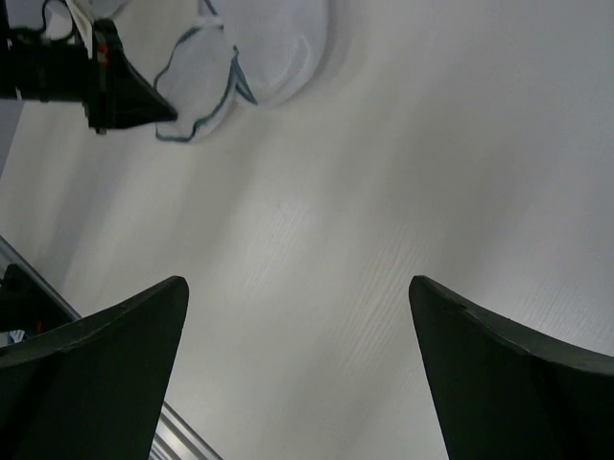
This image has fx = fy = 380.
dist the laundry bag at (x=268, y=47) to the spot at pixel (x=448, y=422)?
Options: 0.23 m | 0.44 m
0.44 m
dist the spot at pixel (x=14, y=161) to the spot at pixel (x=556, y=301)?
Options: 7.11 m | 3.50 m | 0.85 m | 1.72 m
0.85 m
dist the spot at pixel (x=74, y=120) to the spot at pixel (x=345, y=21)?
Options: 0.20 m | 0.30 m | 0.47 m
0.47 m
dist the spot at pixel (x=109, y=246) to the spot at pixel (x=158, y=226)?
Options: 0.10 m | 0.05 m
0.10 m
